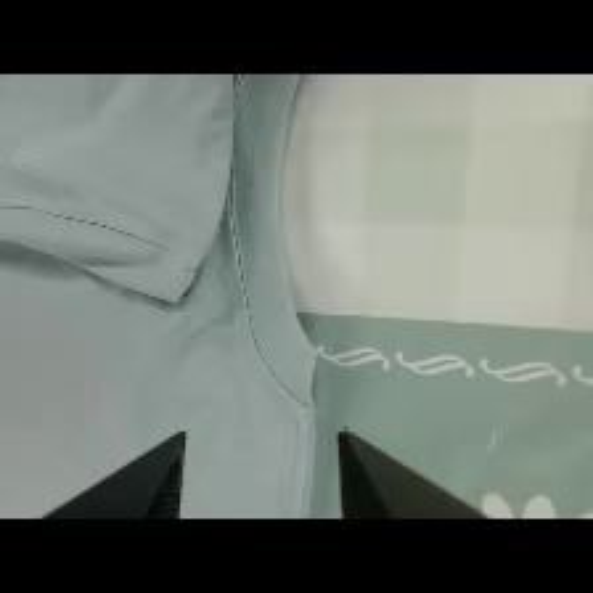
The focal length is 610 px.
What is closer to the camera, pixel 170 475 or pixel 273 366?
pixel 170 475

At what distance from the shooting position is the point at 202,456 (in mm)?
316

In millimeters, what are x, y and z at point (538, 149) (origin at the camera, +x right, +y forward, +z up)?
(111, 241, 71)

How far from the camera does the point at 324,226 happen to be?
275 mm

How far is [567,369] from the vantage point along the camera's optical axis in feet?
0.83

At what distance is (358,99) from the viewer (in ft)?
0.85

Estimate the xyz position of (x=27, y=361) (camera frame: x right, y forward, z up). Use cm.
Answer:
(-12.5, 33.0, -1.7)

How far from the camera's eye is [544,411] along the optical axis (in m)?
0.26

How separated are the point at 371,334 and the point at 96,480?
0.17 metres

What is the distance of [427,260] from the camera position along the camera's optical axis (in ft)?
0.86

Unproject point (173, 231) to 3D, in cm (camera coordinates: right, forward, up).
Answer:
(-4.1, 29.6, 4.8)

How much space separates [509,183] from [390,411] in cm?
11.1

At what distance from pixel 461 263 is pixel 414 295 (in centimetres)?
2.4

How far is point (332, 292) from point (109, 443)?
0.15 metres

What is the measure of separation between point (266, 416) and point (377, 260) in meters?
0.09

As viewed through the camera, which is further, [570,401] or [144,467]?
[570,401]

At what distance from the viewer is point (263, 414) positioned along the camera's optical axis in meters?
0.30

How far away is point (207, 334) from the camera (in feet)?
0.99

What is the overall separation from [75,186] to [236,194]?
8.5 cm

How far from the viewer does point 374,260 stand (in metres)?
0.27

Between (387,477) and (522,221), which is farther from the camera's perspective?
(522,221)
